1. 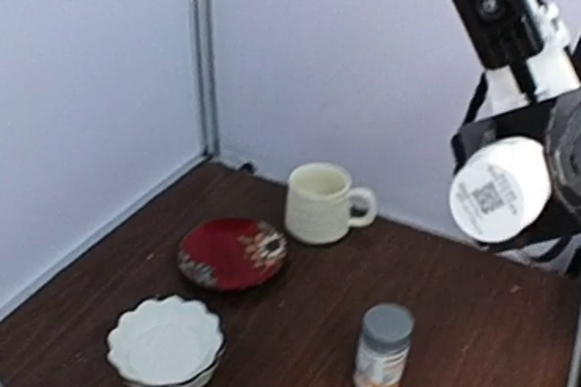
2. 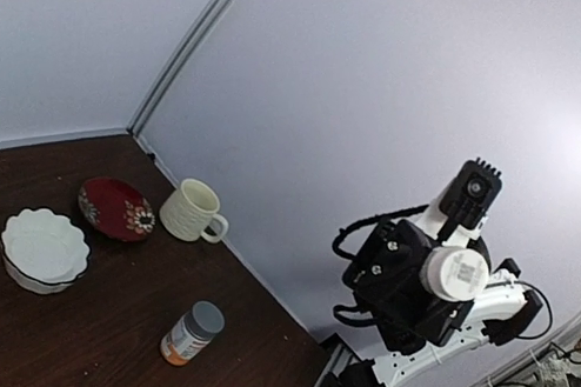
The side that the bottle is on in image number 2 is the left.
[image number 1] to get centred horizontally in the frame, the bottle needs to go left.
